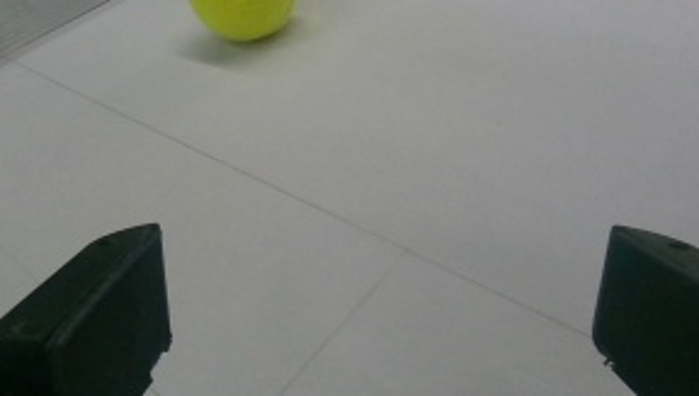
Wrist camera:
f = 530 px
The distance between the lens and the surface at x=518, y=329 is 168 mm.
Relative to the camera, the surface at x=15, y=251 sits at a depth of 225 mm.
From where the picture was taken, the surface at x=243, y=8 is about 302 mm away.
